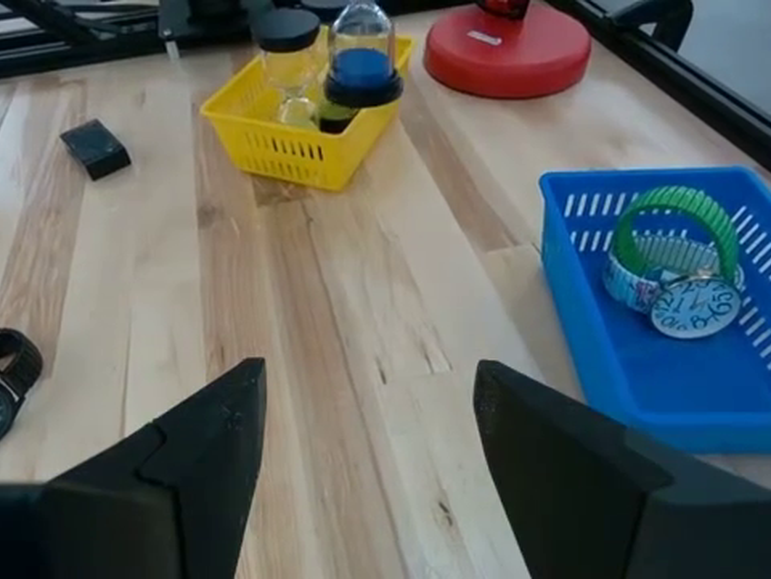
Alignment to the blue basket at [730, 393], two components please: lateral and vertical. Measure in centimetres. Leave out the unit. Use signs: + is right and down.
18.9, 7.9
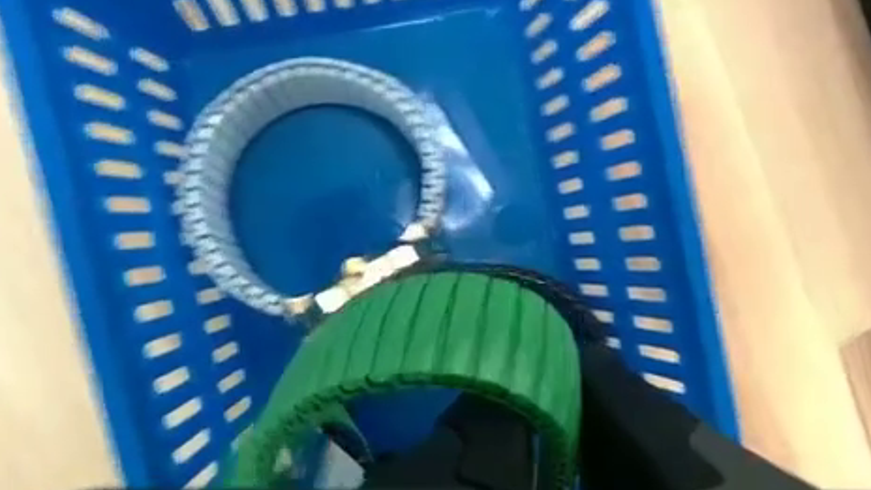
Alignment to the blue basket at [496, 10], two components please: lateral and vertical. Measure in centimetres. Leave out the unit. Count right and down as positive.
-1.0, -6.3
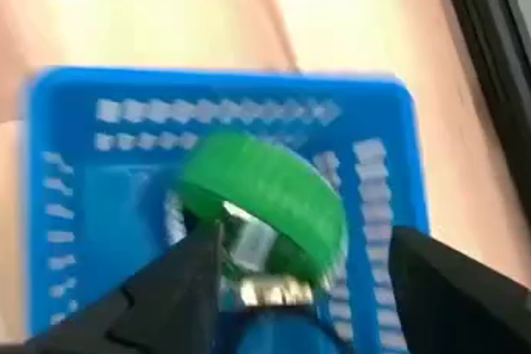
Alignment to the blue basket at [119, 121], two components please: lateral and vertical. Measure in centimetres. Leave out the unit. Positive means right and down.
-5.1, -1.5
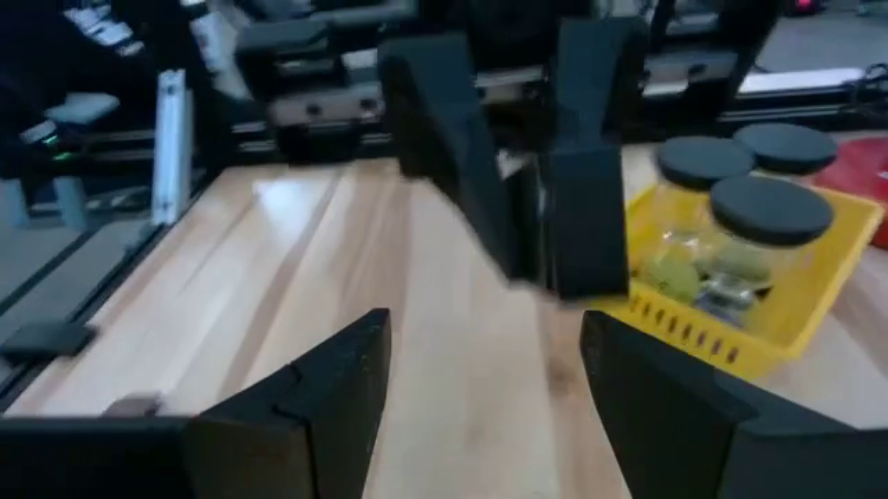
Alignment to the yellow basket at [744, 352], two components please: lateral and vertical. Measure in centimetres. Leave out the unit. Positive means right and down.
12.5, 5.7
